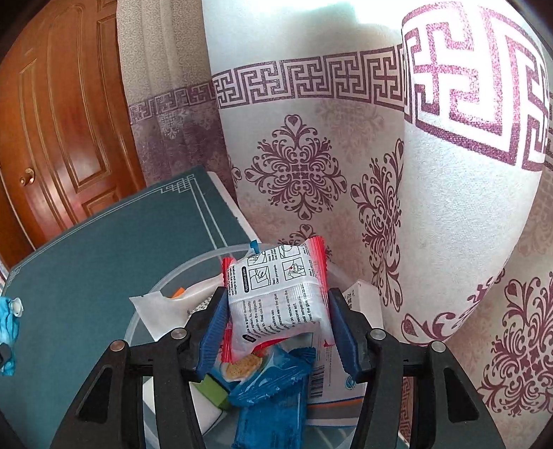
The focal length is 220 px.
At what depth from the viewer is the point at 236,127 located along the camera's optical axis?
0.822ft

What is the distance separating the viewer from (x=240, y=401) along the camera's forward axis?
0.10m

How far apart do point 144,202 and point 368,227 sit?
435 mm

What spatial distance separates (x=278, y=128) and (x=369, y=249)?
0.560ft

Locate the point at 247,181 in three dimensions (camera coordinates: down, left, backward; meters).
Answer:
(-0.060, 0.040, -0.294)

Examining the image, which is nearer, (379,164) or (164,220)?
(379,164)

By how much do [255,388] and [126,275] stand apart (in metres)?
0.25

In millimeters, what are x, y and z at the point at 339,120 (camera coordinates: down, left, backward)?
(-105, -63, -196)

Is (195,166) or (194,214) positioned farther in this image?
(195,166)

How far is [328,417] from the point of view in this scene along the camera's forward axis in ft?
0.30

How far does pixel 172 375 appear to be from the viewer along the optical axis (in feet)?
0.16

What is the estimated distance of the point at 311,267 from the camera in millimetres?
107

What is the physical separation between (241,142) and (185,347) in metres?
0.25

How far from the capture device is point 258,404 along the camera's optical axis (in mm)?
110

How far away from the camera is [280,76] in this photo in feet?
0.67

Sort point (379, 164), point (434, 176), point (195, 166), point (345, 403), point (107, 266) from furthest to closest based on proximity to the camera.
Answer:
point (195, 166), point (107, 266), point (379, 164), point (345, 403), point (434, 176)

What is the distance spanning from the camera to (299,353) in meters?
0.14

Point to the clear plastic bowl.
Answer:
(152, 288)
